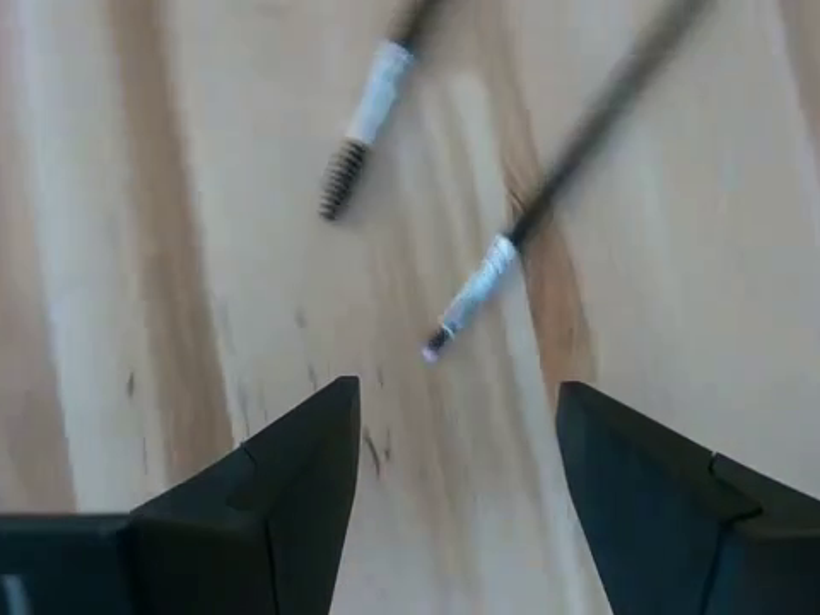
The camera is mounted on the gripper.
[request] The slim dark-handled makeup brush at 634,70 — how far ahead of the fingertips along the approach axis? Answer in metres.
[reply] 0.09m
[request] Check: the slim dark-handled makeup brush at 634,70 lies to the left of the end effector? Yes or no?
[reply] no
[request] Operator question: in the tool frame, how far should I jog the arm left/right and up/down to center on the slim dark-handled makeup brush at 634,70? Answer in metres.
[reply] right by 0.05m and up by 0.07m
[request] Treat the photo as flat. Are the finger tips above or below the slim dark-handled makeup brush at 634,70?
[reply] below
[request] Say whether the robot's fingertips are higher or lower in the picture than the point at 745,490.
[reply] higher
